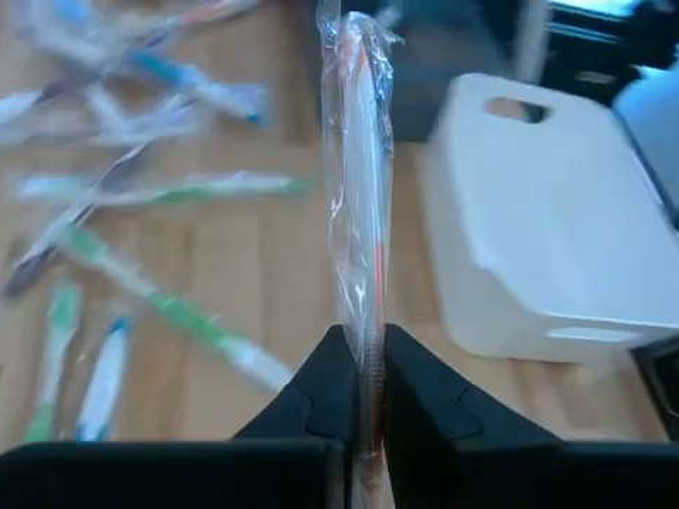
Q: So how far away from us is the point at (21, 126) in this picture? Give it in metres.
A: 0.306 meters or so.
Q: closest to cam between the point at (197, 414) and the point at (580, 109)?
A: That's the point at (197, 414).
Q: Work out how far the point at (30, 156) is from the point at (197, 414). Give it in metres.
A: It's about 0.207 meters.
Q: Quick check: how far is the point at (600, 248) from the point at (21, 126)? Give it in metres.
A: That's roughly 0.423 meters.
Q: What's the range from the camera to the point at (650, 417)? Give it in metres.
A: Depth: 0.321 meters.
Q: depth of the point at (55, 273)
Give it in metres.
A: 0.260 meters or so.
